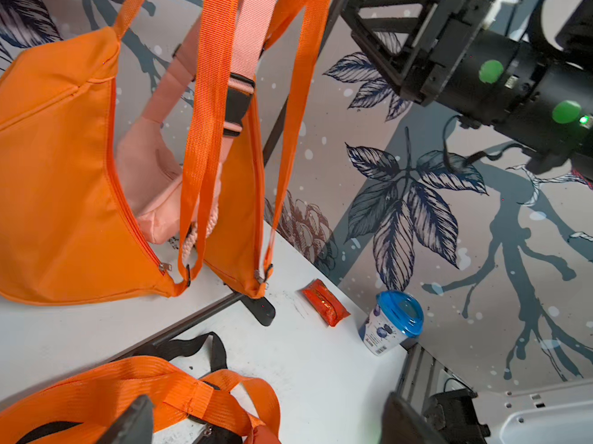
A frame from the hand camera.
Q1. Figure out the distance from the fingertips to the bag at (45, 197). Report lengths in metres. No need to be exact.
A1. Approx. 0.27 m.

